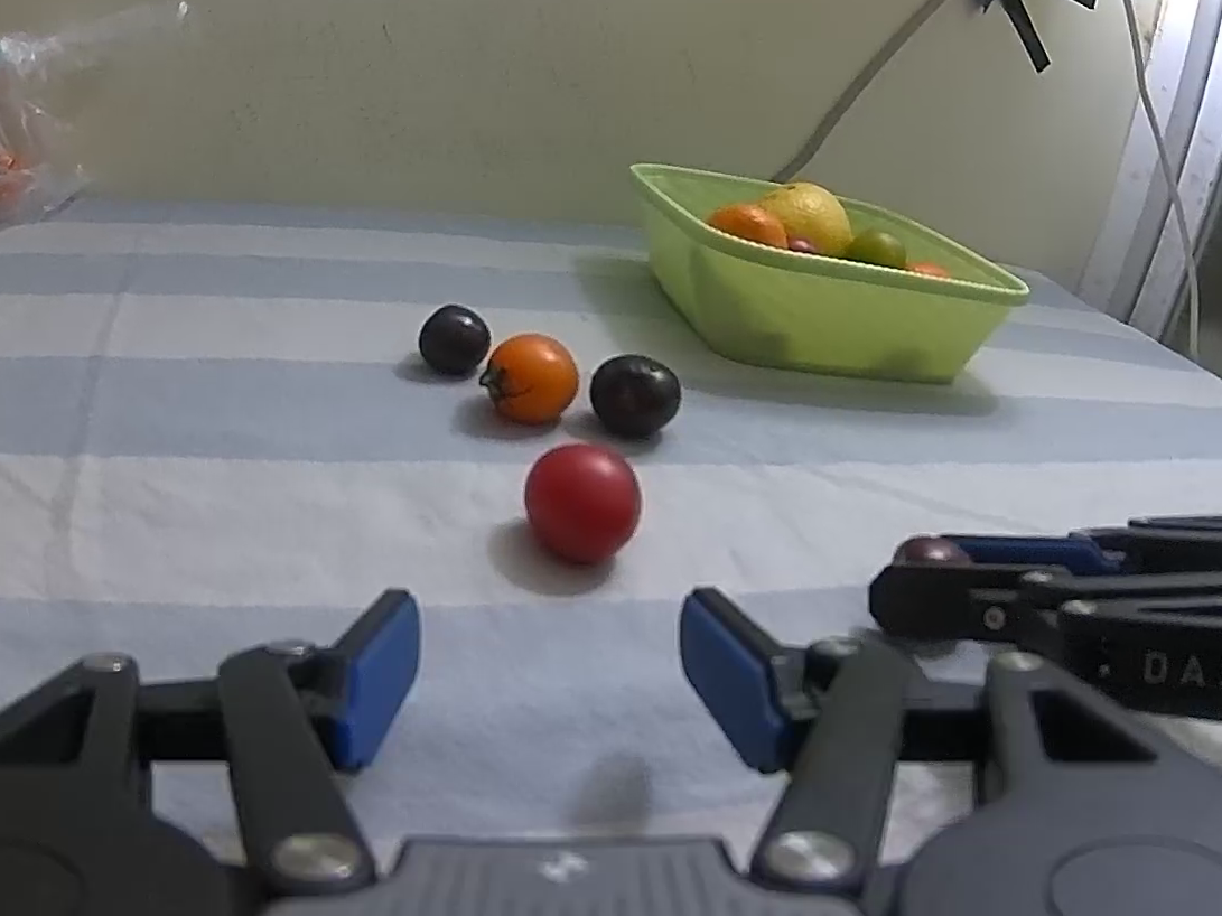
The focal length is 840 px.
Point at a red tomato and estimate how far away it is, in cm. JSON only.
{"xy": [584, 496], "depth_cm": 20.3}
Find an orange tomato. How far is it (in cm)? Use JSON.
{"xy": [533, 380], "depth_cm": 26.1}
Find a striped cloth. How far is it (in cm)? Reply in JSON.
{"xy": [166, 436], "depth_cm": 22.8}
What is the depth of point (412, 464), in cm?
24.0
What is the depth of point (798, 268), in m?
0.305
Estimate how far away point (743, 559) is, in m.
0.225
